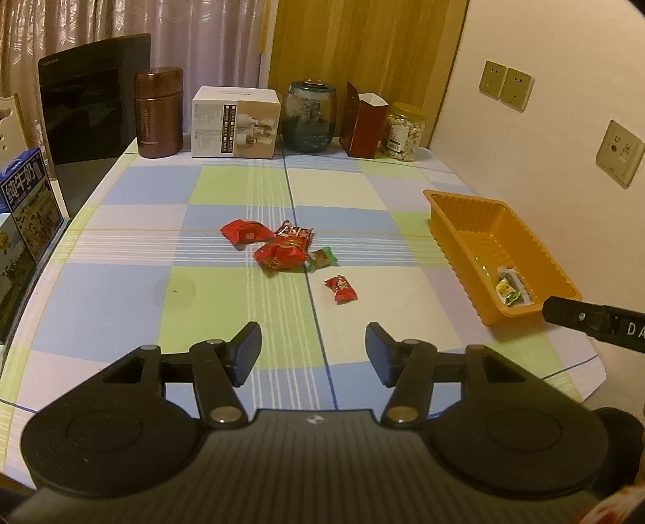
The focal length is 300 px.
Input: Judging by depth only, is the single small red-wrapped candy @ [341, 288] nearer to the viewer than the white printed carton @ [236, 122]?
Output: yes
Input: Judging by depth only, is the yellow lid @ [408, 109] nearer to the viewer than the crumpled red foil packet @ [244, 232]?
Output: no
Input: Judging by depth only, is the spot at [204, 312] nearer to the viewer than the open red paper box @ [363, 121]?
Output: yes
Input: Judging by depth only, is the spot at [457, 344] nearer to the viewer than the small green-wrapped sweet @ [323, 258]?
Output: yes
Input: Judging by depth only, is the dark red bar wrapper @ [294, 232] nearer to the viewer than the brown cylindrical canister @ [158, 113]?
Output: yes
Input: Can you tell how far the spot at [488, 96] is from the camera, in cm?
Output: About 58.3 cm from the camera.
